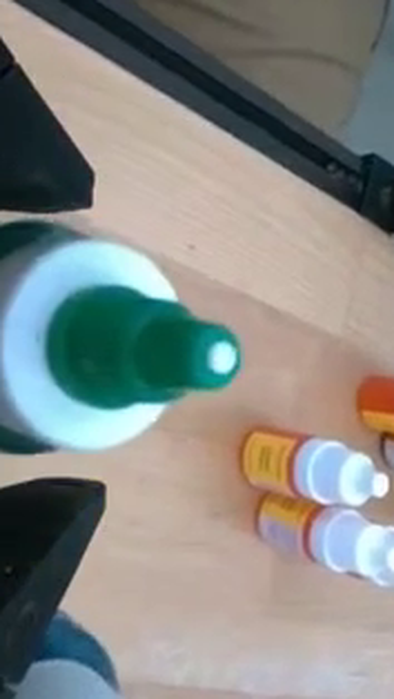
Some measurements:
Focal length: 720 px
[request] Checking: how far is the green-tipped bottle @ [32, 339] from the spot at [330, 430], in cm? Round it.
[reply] 18
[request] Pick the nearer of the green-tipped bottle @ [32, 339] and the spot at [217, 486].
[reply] green-tipped bottle @ [32, 339]
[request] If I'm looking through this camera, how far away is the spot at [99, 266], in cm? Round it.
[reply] 9
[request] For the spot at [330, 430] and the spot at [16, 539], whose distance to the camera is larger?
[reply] spot at [330, 430]
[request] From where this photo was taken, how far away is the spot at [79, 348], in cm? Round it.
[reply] 8
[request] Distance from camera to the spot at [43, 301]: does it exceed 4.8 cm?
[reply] yep
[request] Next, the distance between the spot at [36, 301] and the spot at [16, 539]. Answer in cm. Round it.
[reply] 3
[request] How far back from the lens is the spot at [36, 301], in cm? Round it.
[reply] 9
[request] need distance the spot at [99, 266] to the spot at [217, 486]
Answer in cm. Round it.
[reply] 15
